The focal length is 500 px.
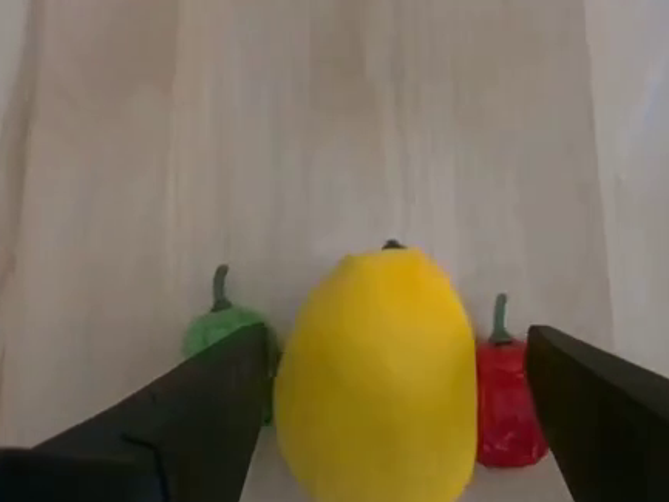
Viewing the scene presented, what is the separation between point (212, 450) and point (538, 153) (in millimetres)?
131

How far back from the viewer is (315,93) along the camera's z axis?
164 mm

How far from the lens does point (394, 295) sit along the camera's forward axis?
4.09 inches

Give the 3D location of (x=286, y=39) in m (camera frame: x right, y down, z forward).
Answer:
(-0.016, -0.070, 0.168)

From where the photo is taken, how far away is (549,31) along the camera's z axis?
0.540ft

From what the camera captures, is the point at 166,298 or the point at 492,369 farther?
the point at 166,298

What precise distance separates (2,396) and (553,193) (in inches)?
6.96

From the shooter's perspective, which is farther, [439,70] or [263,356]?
[439,70]

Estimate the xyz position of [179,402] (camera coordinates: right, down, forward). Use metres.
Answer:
(-0.021, 0.021, 0.070)

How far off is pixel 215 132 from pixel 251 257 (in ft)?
0.140

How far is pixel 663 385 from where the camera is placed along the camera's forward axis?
7.4cm

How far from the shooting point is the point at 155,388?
74 millimetres

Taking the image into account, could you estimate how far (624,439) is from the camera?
0.071m

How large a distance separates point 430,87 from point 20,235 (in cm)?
13.7

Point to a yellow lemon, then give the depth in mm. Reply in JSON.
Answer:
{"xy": [376, 386], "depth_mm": 96}

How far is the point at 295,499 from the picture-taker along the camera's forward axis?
0.458ft

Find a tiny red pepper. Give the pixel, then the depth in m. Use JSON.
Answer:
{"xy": [509, 397], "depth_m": 0.120}

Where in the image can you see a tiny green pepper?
(223,329)

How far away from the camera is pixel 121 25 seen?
0.562 ft

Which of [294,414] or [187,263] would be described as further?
[187,263]
